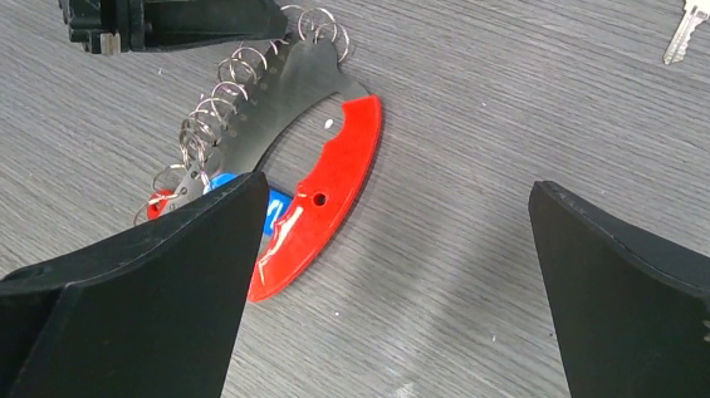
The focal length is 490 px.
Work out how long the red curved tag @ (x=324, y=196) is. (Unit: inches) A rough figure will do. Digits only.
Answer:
4
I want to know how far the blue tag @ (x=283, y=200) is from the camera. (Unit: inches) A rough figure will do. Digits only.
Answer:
10
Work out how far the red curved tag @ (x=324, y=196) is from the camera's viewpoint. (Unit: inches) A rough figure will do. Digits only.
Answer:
10
